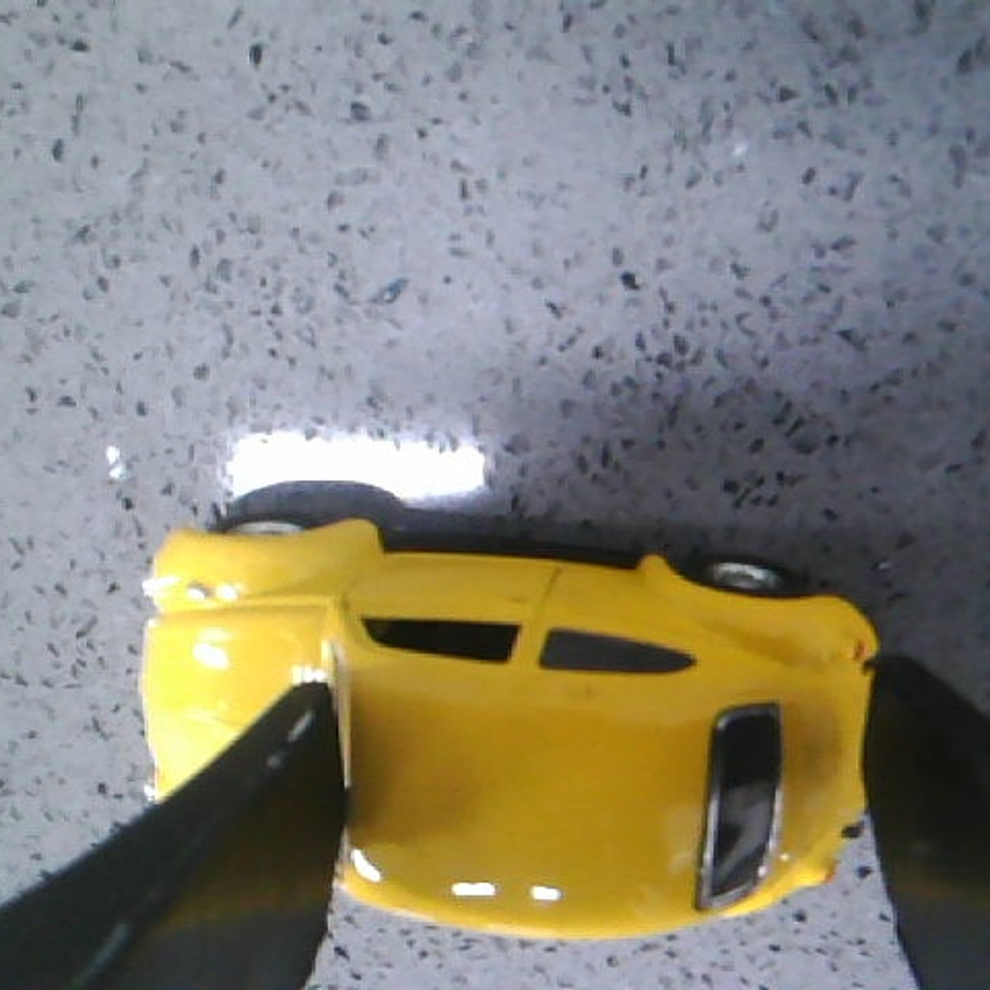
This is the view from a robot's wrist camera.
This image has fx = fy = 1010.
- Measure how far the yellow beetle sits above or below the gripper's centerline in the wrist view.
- Up: 3 mm
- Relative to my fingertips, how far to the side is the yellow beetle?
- Left: 2 mm
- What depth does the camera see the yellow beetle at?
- Approx. 111 mm
